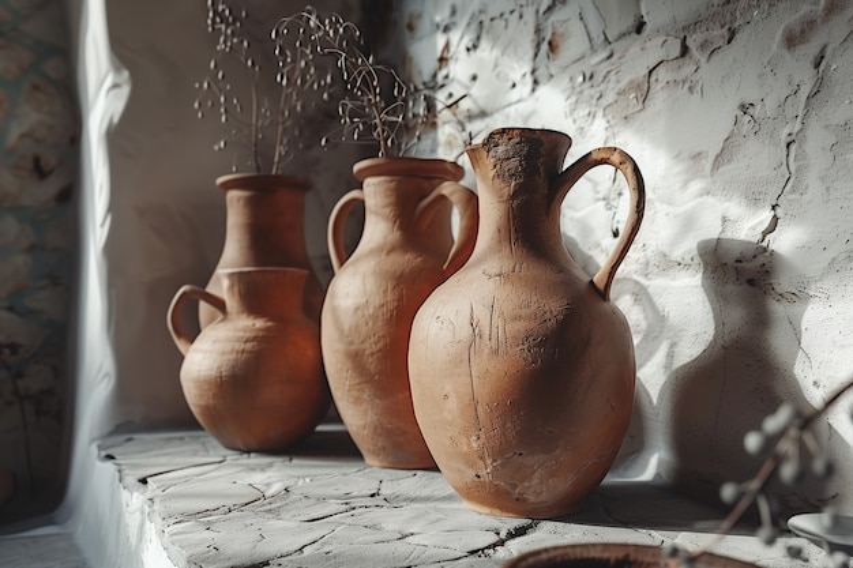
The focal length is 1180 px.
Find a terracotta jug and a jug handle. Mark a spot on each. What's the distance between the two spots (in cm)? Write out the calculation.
Terracotta jug: at (526, 341), depth ≈ 93.4 cm
Jug handle: at (632, 211), depth ≈ 97.6 cm
Gap across the image ≈ 14.0 cm
Depth gap = 97.6 − 93.4 = 4.2 cm
Straight-line distance = √(gap across the image² + depth gap²) = √(14.0² + 4.2²) = 14.6 cm
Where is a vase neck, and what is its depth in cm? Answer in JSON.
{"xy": [518, 190], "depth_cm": 98.8}
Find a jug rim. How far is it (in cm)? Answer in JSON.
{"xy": [408, 168], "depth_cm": 114.4}
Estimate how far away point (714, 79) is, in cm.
102.0
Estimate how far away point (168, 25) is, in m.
1.434
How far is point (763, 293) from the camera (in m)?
0.977
